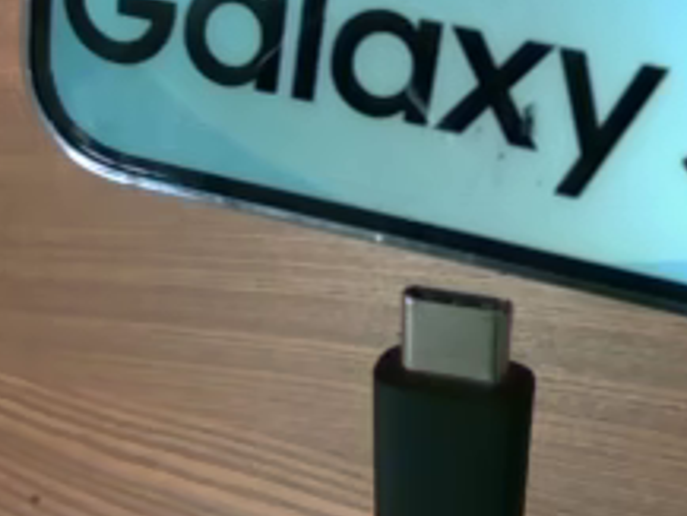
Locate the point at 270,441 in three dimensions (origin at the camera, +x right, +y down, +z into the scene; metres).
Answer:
(-0.024, 0.064, 0.360)

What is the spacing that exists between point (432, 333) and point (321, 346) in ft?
0.888

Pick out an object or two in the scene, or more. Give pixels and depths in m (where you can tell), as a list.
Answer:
- phone [549, 33]
- charger [457, 476]: 0.082 m

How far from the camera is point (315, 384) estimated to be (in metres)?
0.351

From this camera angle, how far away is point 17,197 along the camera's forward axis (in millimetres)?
448

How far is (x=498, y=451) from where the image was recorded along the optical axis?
81 millimetres

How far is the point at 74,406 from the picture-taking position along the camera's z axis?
0.420m

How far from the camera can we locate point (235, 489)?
0.369 m

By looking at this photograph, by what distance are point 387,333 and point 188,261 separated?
92 mm

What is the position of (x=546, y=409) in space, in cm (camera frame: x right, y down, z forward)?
(6.1, 4.5, 30.0)

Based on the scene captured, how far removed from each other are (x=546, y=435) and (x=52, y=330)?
0.222m

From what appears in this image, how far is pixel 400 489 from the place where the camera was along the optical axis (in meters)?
0.083

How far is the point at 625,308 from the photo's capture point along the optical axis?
0.941 feet

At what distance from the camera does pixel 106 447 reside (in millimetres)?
408
